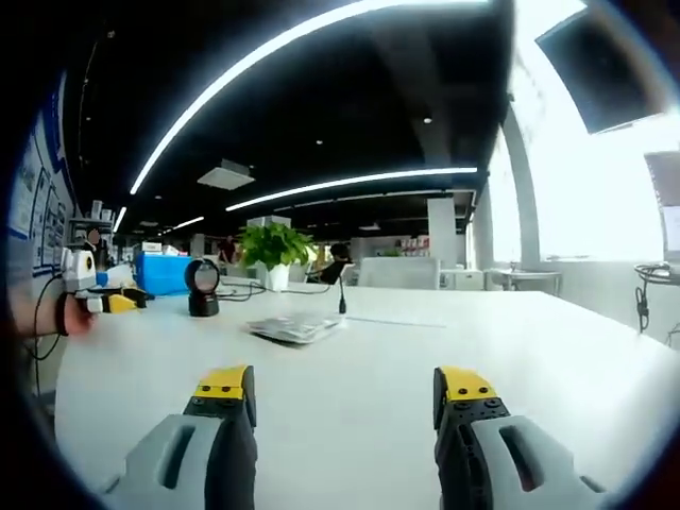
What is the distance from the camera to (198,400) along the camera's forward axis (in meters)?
0.062

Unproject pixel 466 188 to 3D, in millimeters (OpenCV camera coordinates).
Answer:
(2579, -1685, 4478)

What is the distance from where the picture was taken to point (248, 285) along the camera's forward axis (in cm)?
107.7

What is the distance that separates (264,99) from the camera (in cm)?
202.5

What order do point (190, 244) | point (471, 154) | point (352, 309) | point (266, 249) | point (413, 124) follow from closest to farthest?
point (352, 309) → point (266, 249) → point (413, 124) → point (471, 154) → point (190, 244)

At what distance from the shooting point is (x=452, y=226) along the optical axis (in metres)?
5.047

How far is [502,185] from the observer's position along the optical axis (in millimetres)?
2692

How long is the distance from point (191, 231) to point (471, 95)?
684.1 cm

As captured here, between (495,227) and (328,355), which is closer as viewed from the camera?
(328,355)

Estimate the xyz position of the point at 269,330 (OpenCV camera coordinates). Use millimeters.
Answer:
(-147, 119, 362)

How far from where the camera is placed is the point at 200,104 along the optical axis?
1555 mm

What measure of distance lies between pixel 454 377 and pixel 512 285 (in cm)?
163.9

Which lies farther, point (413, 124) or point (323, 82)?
point (413, 124)

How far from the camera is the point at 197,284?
42.6 cm

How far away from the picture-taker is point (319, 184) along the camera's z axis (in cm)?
429.6

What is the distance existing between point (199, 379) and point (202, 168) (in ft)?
15.120

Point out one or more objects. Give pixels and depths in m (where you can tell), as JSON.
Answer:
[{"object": "thin black rod", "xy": [341, 296]}, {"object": "sheet goods", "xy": [292, 329], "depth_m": 0.366}, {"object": "scanner", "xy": [202, 287], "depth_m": 0.439}, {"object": "blue box", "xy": [163, 272], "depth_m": 0.586}, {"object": "desk", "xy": [531, 351], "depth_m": 0.238}, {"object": "potted green plant", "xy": [274, 250], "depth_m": 0.925}]

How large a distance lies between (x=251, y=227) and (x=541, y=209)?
223.4 cm
